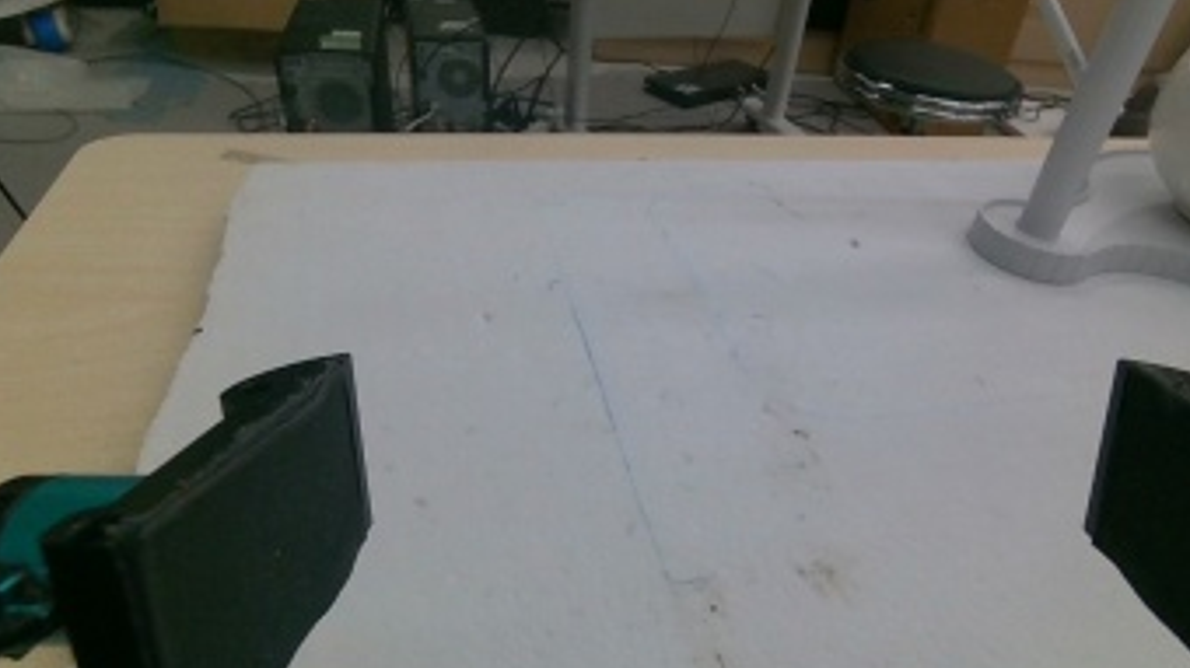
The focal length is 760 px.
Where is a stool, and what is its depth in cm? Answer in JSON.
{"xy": [915, 78], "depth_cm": 126.0}
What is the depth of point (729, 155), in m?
0.453
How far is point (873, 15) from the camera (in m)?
2.395
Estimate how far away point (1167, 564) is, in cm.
8.0
